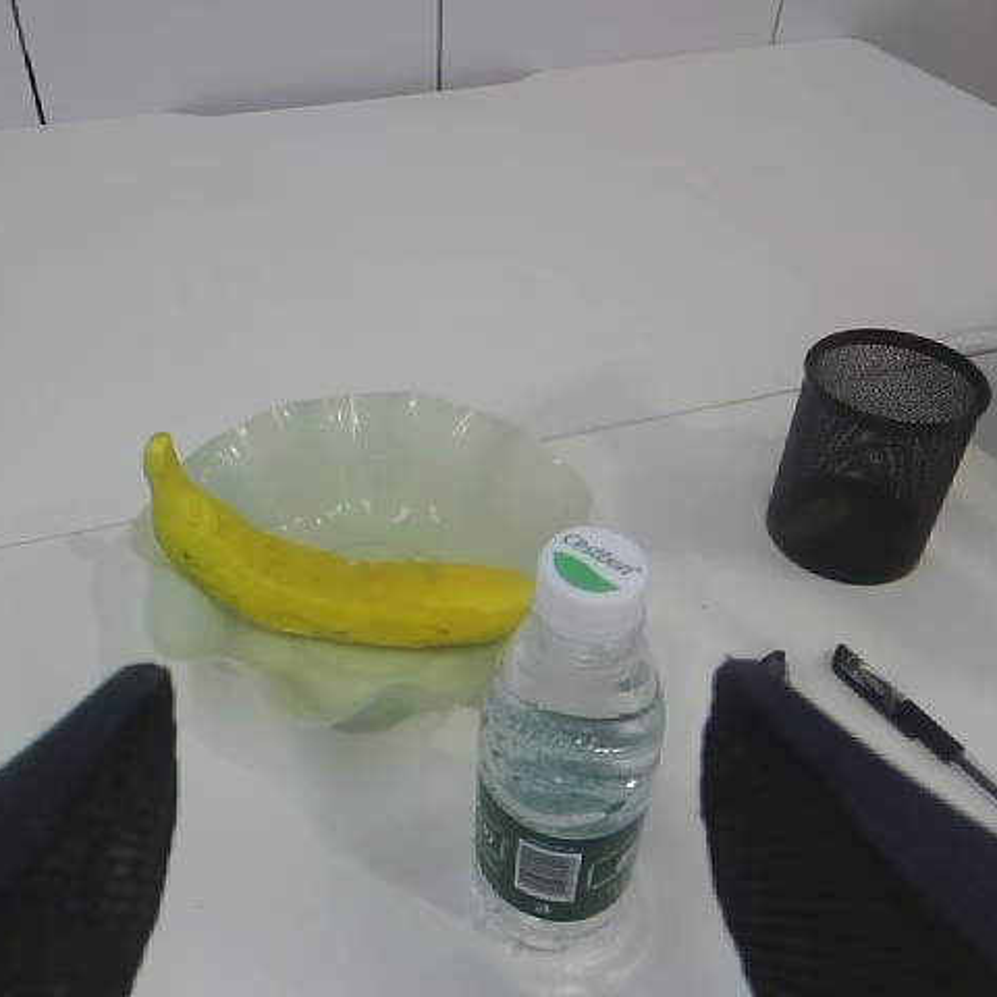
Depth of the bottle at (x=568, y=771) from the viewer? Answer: About 12.5 inches from the camera.
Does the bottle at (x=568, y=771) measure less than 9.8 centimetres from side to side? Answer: yes
